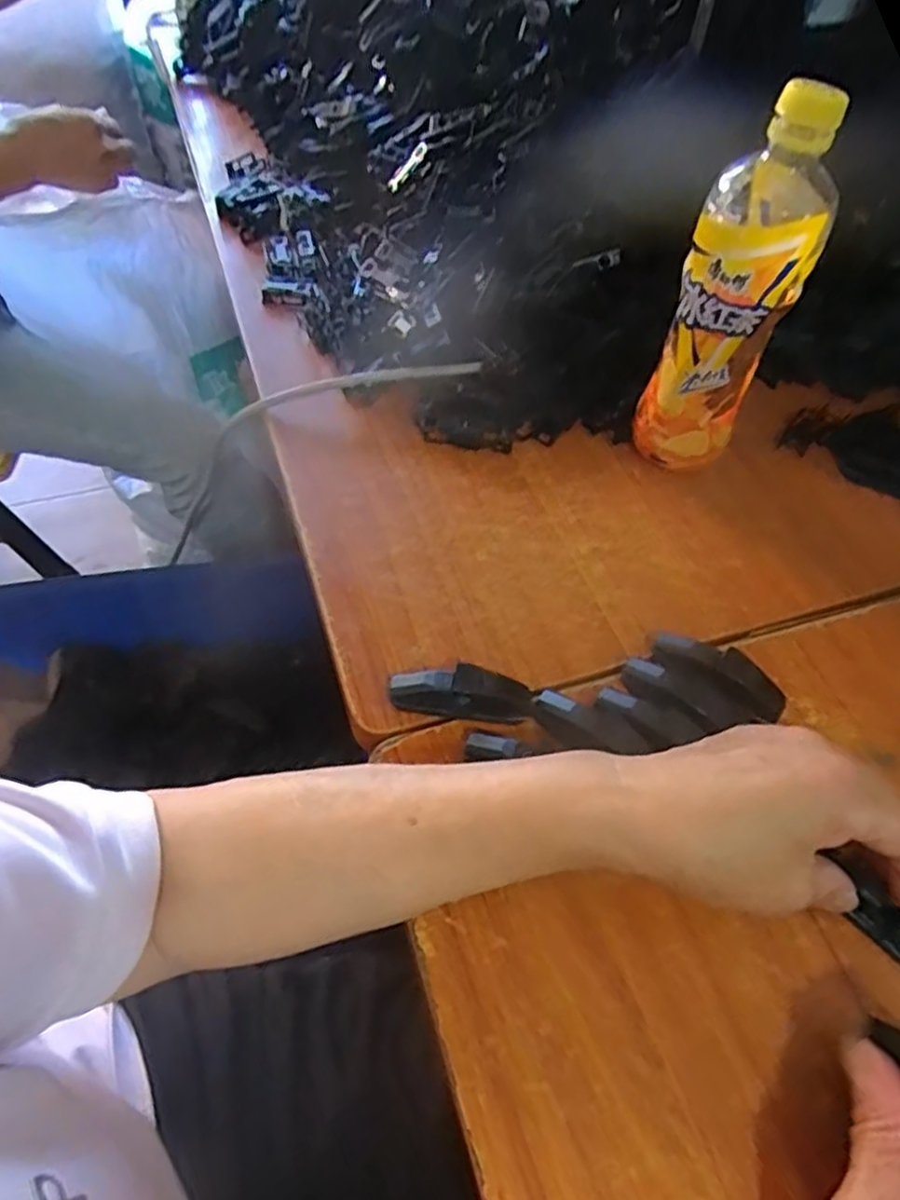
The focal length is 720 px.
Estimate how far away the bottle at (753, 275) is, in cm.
42.8
